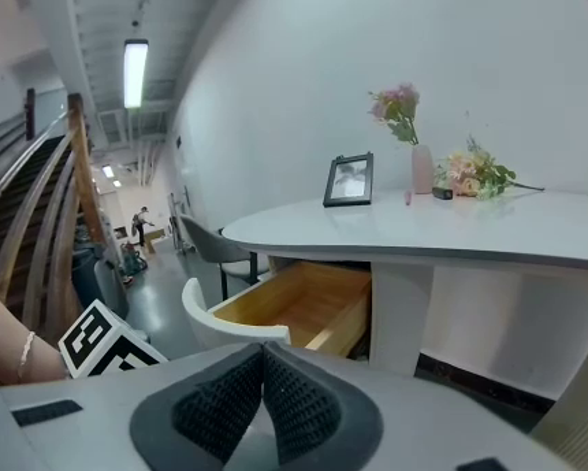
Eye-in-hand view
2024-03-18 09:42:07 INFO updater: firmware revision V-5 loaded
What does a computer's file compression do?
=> It encodes data so that a file takes up less storage space.
How far is the surface at [121, 89] to the drawer near [293, 300] in cm? Digits only.
=> 341.5
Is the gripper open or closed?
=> Closed
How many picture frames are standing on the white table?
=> One
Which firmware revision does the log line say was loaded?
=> V-5
Estimate the camera's range to the surface at [121, 89]. [cm] Digits only.
=> 186.7
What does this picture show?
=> A wrist or gripper camera view of a white table with an open wooden drawer, a framed photo and some flowers, with a long indoor space stretching away on the left.
